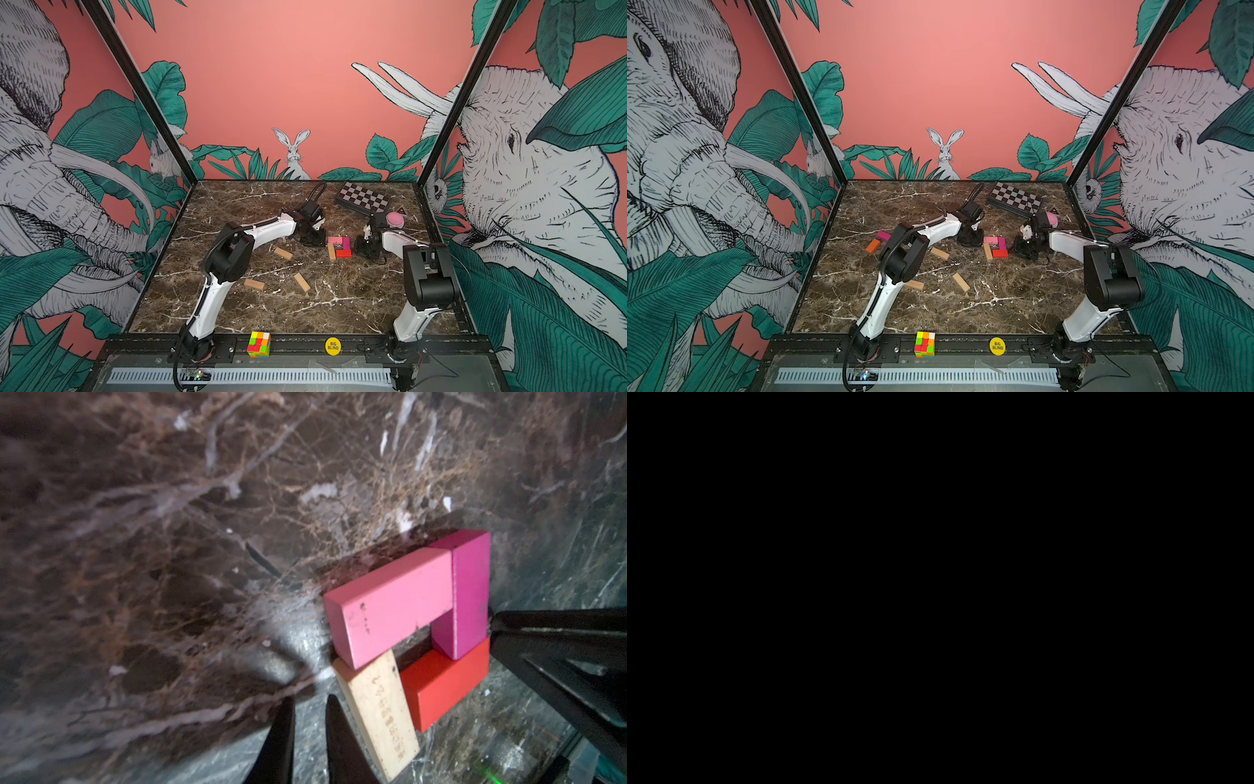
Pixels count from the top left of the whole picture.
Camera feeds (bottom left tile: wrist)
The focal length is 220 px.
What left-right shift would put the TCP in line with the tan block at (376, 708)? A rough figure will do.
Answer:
Right by 3 centimeters
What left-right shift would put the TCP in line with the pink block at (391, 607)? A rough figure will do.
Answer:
Right by 3 centimeters
